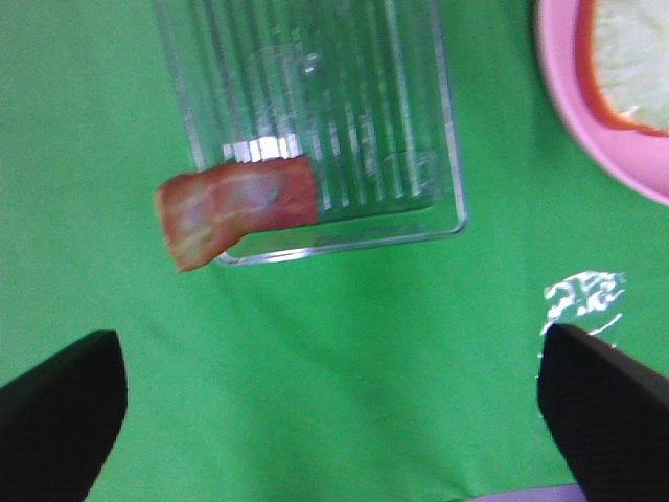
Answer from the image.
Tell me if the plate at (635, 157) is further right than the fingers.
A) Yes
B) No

A)

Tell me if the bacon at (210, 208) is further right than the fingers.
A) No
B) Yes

A)

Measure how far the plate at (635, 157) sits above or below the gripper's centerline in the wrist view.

0.007 m up.

